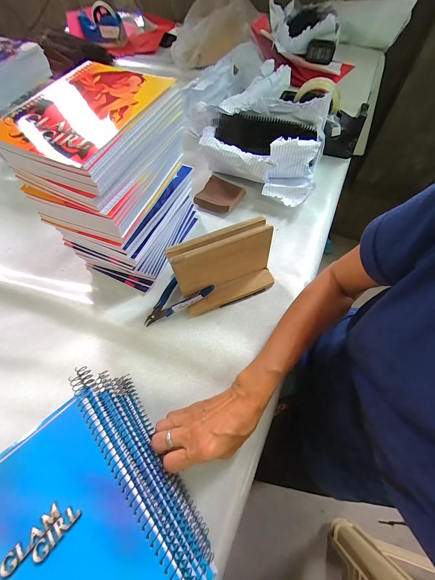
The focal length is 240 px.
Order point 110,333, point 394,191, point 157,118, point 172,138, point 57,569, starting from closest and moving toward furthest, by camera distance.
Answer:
point 57,569 → point 157,118 → point 172,138 → point 110,333 → point 394,191

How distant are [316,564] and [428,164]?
182.1 centimetres

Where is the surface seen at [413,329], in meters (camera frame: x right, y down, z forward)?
(0.172, 0.035, 0.208)

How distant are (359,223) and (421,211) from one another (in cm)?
141.3

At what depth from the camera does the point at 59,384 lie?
359 millimetres

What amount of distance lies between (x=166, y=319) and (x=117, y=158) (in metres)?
0.238

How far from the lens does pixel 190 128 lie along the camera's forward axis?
664mm

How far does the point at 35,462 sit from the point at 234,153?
0.549m

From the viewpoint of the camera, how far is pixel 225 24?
2.156ft

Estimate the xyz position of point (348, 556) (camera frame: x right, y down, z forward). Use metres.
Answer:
(0.416, 0.847, 0.754)

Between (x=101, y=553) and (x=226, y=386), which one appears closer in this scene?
(x=101, y=553)

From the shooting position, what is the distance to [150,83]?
320mm

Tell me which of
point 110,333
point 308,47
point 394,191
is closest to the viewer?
point 110,333

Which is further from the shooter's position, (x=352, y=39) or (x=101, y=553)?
(x=352, y=39)

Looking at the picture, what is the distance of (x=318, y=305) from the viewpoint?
33.0 centimetres

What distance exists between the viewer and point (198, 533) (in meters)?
0.248

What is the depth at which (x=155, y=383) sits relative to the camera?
0.357 meters

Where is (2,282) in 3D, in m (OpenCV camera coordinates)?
(-0.402, -0.013, 0.445)

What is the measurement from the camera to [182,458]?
0.834 ft

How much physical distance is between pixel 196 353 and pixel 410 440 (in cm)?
25.9

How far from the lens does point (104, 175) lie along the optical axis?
0.265 m

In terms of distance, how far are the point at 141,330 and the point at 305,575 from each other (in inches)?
44.78

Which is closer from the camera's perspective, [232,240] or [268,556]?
[232,240]
